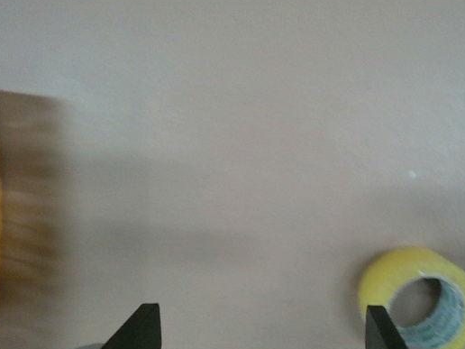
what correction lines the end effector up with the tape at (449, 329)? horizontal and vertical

0.170 m to the right, 0.086 m down

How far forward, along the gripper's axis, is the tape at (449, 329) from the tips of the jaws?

~0.168 m

